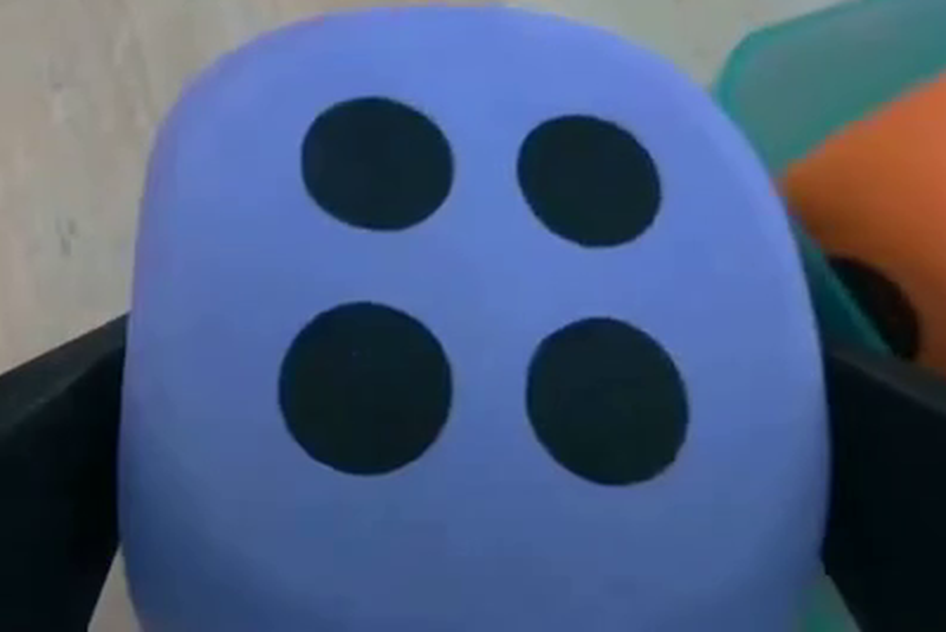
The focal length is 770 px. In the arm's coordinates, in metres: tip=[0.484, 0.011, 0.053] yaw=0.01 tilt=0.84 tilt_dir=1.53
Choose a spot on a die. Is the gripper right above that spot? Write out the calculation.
Die: at (467, 337)
Where the gripper would land: (450, 342)
Offset right in the image ≈ -0.002 m
Offset up in the image ≈ -0.008 m
Image right, in the arm's axes = (cos(yaw), sin(yaw)) = (cos(0.01), sin(0.01)) = (1.000, 0.010)
Image up, in the arm's axes = (-sin(yaw), cos(yaw)) = (-0.010, 1.000)
Move = offset right · image right + offset up · image up = -0.002 · (1.000, 0.010) + (-0.008) · (-0.010, 1.000) = (-0.002, -0.008) m
Target = tip + move = (0.484, 0.011) + (-0.002, -0.008) = (0.482, 0.003) m
Distance to move = √((-0.002)² + (-0.008)²) = 0.008 m
Lined up (within 0.02 m)? 0.008 < 0.02, so yes
